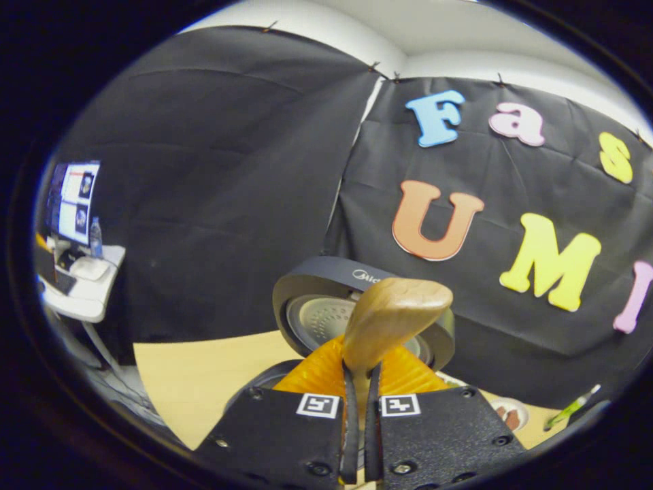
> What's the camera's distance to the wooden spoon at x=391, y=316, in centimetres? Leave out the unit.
7.3
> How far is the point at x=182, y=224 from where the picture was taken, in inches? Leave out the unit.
25.9
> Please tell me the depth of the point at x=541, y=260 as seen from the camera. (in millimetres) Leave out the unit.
436
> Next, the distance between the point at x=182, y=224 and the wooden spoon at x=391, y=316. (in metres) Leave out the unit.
0.812
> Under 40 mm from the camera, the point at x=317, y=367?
no
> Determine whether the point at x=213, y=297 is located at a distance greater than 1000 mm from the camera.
no
